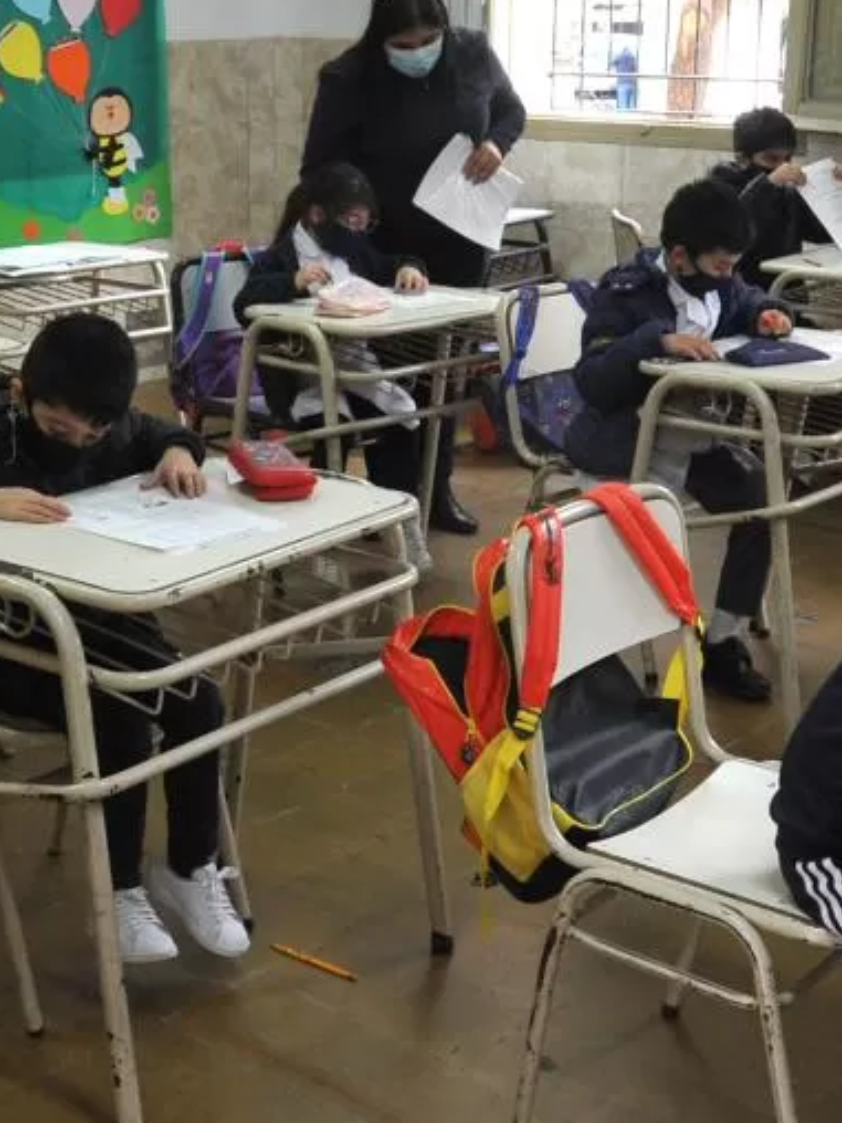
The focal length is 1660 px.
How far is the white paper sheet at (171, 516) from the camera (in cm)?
235.0
